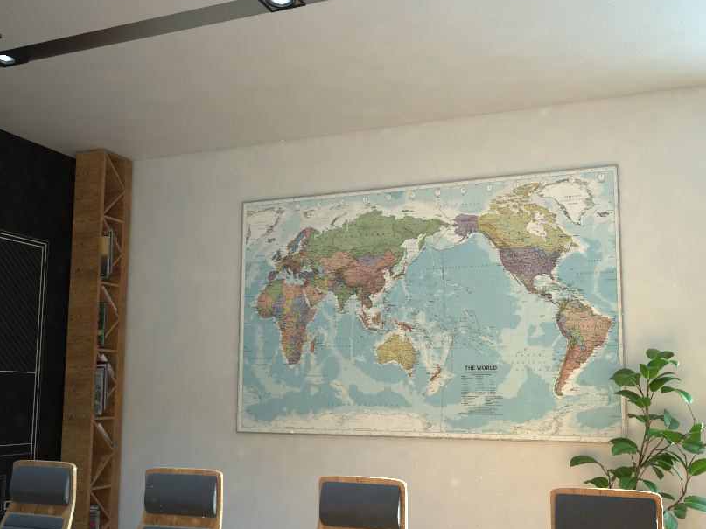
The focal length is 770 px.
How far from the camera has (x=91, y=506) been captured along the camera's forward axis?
6.73 metres

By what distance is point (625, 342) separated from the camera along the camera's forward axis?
18.4ft

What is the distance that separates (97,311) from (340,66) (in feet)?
10.7

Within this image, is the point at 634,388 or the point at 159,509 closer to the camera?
the point at 159,509

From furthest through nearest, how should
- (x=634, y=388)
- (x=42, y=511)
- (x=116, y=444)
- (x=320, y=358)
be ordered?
1. (x=116, y=444)
2. (x=320, y=358)
3. (x=634, y=388)
4. (x=42, y=511)

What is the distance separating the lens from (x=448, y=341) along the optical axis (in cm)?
611

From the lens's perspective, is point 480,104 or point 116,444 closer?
point 480,104

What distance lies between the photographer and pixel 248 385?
22.1 feet

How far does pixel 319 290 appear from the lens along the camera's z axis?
6.62 metres

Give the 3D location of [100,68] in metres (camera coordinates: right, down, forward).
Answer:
(-1.77, -1.37, 5.49)

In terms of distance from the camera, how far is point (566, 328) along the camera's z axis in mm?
5772

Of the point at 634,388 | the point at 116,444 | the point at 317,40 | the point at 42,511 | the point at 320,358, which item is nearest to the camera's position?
the point at 42,511

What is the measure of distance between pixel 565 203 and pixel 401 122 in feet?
5.00

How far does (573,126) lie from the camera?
602cm

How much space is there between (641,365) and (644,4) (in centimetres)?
223

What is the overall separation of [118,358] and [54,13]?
11.4 feet

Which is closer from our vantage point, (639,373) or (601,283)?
(639,373)

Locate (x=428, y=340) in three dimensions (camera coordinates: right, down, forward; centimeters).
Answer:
(60, 61, 617)

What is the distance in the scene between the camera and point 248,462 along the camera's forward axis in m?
6.65

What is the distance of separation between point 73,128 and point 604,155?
173 inches

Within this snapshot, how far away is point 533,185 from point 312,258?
76.5 inches

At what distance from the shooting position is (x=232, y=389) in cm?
682

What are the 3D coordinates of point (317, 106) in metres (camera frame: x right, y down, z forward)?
(-0.28, -1.24, 6.16)
